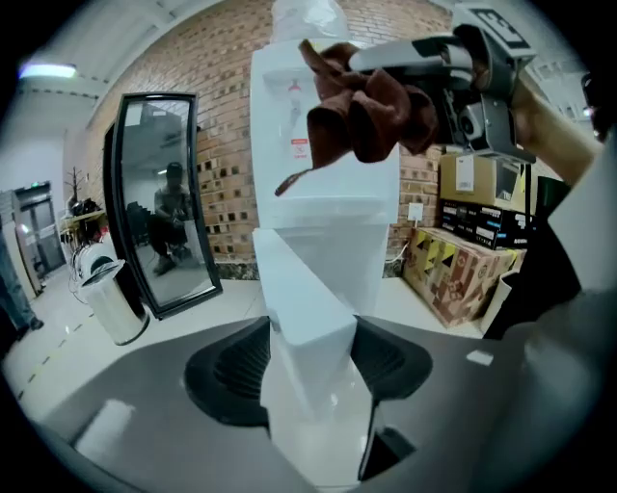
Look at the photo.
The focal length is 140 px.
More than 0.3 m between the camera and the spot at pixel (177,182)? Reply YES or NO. YES.
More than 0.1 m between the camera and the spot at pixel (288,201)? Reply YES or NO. YES.
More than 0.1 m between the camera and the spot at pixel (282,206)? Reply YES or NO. YES.
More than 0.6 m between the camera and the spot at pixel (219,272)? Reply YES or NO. YES.
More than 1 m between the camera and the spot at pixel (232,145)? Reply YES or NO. NO.
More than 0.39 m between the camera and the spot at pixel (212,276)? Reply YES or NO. YES.
